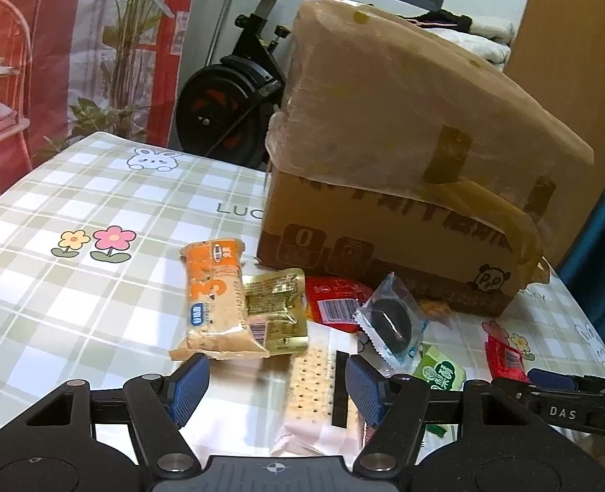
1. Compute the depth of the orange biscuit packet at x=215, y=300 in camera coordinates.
The camera is 9 in from the orange biscuit packet at x=215, y=300.
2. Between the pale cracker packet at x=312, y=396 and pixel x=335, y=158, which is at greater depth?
Pixel x=335, y=158, I'd say.
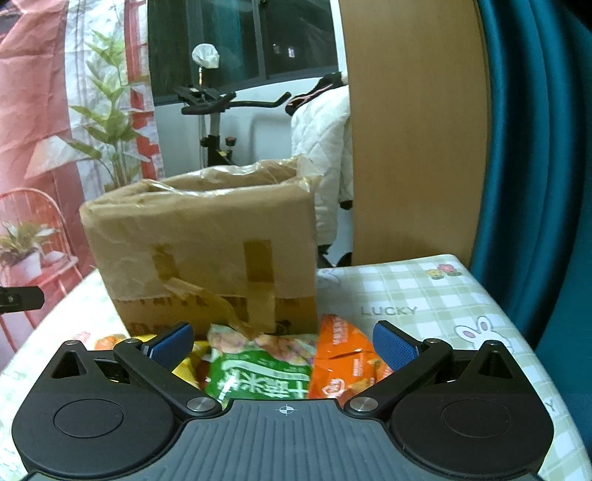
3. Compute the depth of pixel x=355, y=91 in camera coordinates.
The camera is 21 in from pixel x=355, y=91.
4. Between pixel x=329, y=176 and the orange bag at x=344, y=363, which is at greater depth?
Pixel x=329, y=176, I'd say.
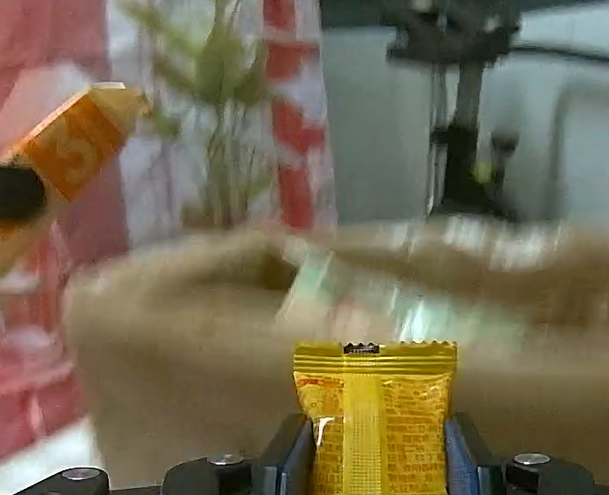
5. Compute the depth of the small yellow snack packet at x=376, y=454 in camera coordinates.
The camera is 5 in from the small yellow snack packet at x=376, y=454.
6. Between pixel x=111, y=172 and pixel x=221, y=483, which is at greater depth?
Pixel x=111, y=172, I'd say.
